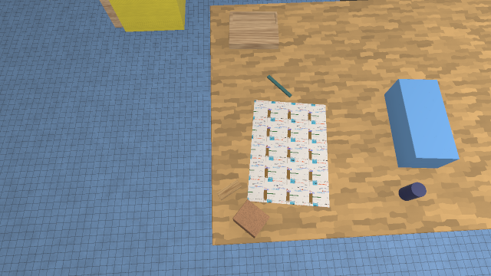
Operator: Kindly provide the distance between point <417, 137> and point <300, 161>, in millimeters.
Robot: 293
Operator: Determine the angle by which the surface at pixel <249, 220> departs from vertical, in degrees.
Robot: 90
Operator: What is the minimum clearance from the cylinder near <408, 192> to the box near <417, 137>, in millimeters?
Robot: 54
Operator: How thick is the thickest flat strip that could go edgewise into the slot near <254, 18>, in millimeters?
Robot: 49
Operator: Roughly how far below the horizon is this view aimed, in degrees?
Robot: 68
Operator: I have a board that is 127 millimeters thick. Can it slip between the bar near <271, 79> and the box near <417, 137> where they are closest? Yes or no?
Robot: yes
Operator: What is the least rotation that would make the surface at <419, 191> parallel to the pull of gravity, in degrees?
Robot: 89
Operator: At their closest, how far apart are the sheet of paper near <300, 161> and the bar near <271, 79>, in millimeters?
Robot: 16
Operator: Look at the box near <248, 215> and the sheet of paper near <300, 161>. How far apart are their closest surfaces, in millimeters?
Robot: 7
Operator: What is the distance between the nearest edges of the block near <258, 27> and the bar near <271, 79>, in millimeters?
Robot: 102
